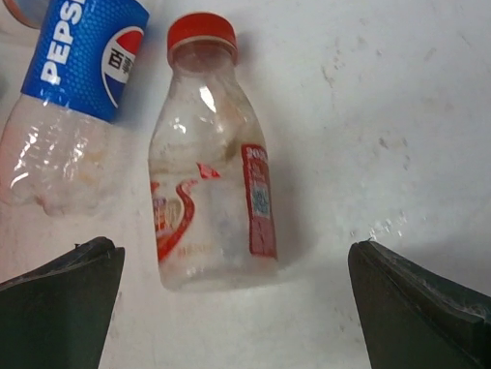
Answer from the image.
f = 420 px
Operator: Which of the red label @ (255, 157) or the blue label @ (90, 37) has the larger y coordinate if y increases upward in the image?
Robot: the blue label
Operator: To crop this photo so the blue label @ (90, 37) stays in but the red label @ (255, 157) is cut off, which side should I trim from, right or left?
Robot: right
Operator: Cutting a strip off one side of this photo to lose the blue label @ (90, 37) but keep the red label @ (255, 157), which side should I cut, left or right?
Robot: left
